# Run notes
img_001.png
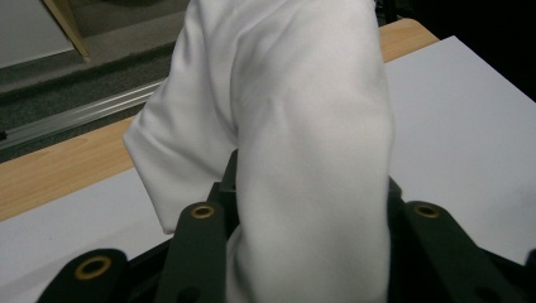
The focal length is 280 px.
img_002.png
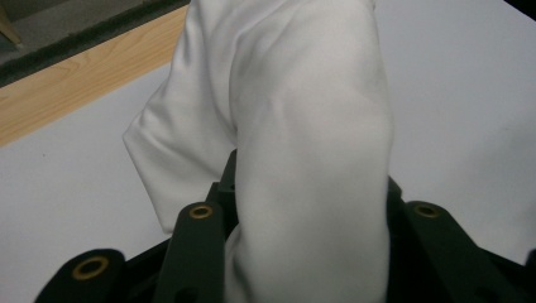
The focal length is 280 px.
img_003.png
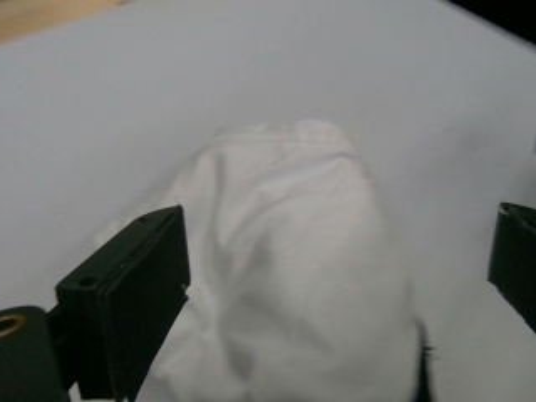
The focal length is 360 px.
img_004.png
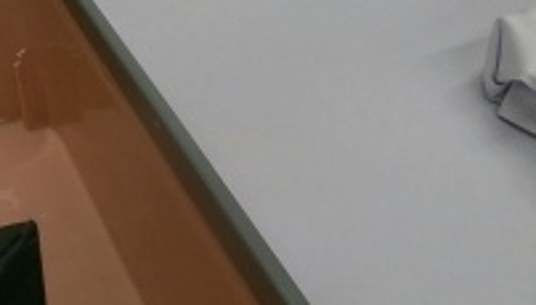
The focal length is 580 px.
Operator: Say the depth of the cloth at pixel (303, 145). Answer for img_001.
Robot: Depth: 7.5 centimetres.
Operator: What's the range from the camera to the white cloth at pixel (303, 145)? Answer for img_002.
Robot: The white cloth at pixel (303, 145) sits about 7.6 centimetres away.
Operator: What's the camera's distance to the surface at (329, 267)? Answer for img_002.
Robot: It's roughly 6.9 centimetres from the lens.
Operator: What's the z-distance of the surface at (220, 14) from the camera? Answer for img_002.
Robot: 12.5 centimetres, roughly.
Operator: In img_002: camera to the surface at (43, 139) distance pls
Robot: The depth is 26.6 centimetres.
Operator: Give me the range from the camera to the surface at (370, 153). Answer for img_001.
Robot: 7.5 centimetres or so.
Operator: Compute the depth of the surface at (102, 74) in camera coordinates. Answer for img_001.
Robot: 121.8 centimetres from the camera.
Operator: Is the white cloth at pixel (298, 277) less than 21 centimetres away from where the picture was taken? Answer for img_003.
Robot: yes
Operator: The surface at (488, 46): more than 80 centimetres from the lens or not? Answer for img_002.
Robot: no
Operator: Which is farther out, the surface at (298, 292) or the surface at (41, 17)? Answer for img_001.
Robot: The surface at (41, 17) sits farther back.
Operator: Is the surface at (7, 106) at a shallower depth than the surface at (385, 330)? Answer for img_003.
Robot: no
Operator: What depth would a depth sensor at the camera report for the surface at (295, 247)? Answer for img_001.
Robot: Roughly 7.0 centimetres.
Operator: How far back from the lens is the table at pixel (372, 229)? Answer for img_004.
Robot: About 25.4 centimetres.
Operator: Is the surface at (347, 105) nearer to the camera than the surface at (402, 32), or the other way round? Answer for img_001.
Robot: It's the surface at (347, 105).
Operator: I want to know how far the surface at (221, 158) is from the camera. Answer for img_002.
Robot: The depth is 13.9 centimetres.
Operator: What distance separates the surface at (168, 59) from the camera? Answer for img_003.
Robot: It's about 29.1 centimetres away.
